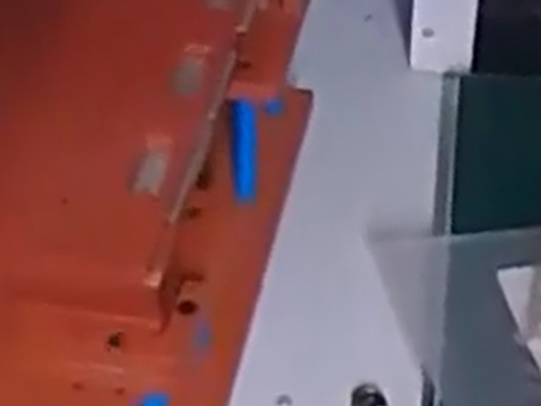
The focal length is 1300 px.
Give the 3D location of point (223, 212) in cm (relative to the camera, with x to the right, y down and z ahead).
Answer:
(-2.1, 0.4, 58.7)

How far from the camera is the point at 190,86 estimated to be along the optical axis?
529 mm

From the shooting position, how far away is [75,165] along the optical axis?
1.601 ft

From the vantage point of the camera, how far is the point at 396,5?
0.841m

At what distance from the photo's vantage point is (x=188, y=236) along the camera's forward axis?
1.756ft

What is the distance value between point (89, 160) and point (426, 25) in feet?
1.128

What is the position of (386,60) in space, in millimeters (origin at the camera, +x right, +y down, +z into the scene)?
(72, -89, 810)

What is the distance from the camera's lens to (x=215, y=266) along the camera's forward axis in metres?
0.562

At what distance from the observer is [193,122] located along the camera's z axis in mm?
503

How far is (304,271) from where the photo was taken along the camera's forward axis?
74.4 centimetres

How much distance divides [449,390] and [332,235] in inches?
7.48

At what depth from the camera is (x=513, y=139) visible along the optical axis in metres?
0.751

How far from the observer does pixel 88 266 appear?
0.445 meters

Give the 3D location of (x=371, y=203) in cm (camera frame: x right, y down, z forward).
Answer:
(6.2, 0.0, 79.9)
